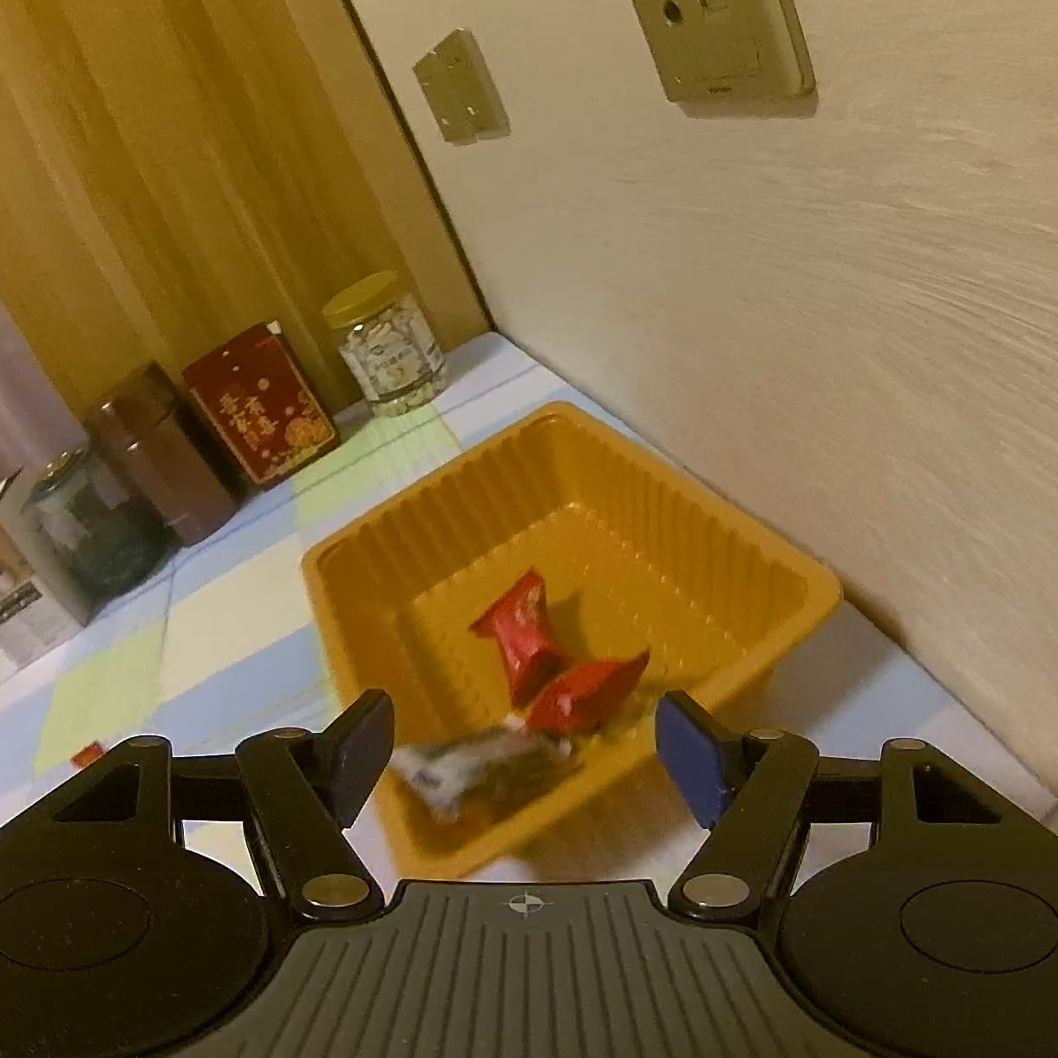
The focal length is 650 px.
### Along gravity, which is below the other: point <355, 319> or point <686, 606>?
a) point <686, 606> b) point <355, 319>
a

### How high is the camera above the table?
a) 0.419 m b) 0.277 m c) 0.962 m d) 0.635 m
b

